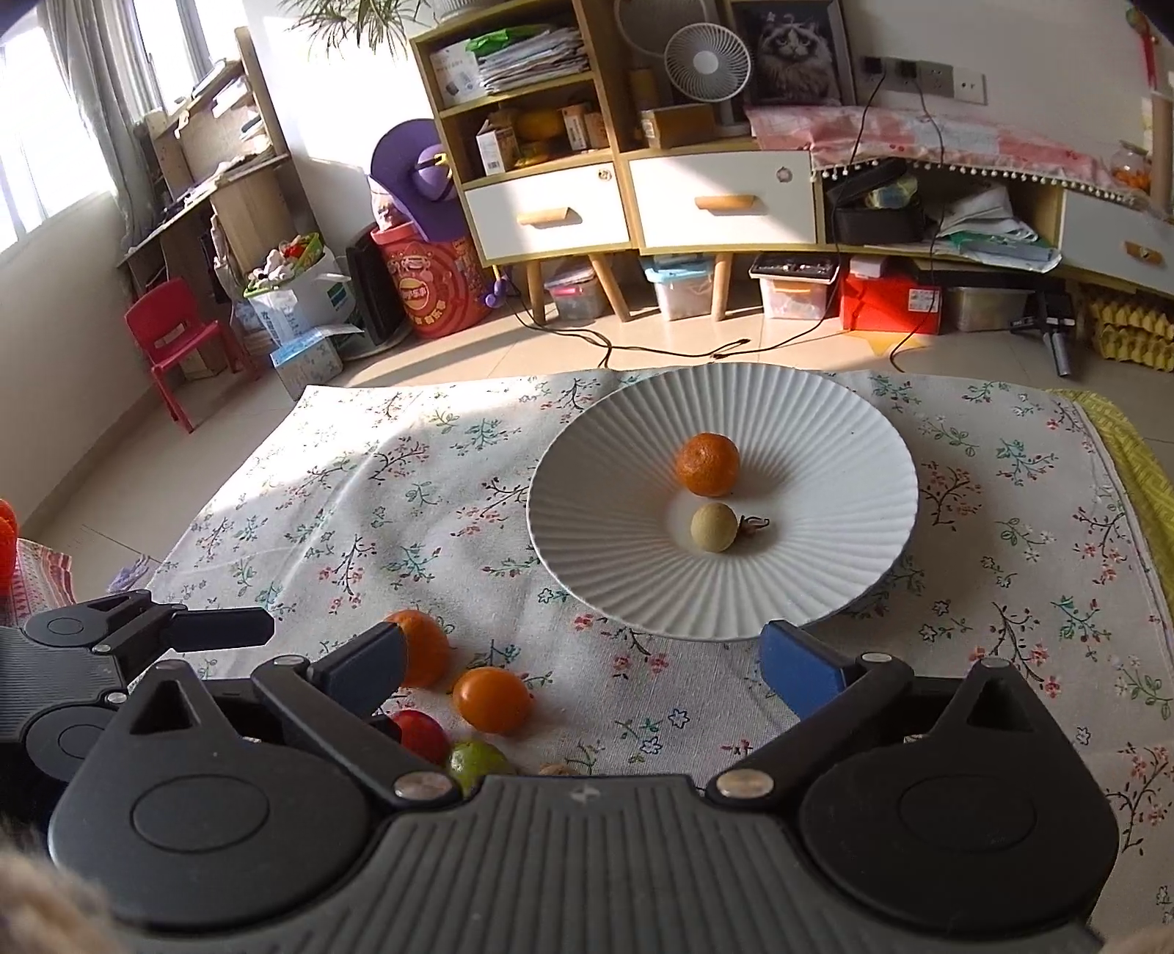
Q: If the arm carries something sideways from the small yellowish round fruit at <715, 525> to the red tomato at <422, 733>, which direction does it move across the picture, left or right?
(A) right
(B) left
A: B
Q: Compared with the left side of the image, does the right side show less or more of the white ribbed plate at <825, 465>?
(A) more
(B) less
A: A
Q: Looking at a see-through print of this image from behind, is the red tomato at <422, 733> to the left or right of the small yellowish round fruit at <715, 525>?
(A) left
(B) right
A: B
Q: If this photo were cut into a left photo and a right photo, which one, left or right, would the white ribbed plate at <825, 465> mostly be missing from?
(A) left
(B) right
A: A
